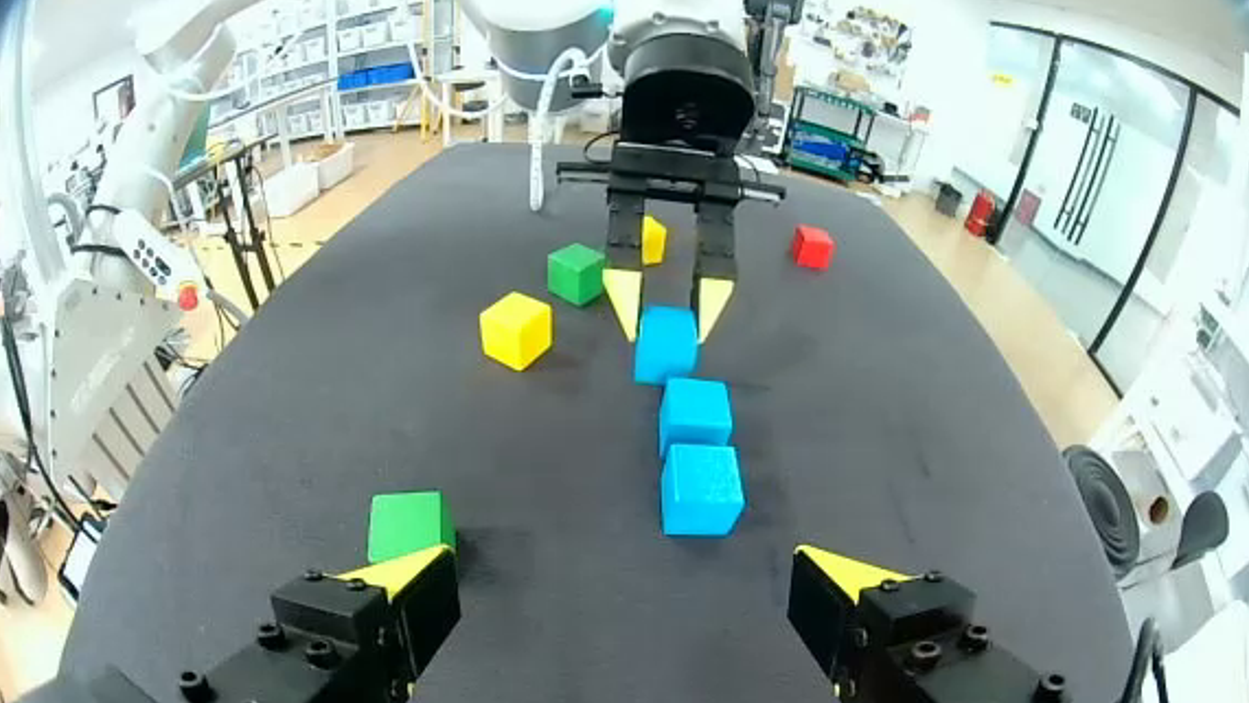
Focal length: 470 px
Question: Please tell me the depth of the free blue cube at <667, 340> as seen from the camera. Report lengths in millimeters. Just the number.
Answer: 238

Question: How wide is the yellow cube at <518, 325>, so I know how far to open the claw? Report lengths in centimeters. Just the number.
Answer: 4.1

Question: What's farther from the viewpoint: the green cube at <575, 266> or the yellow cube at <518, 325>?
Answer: green cube

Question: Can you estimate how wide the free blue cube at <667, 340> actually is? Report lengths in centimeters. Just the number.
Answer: 3.1

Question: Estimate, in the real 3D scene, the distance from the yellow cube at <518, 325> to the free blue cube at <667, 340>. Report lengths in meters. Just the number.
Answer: 0.082

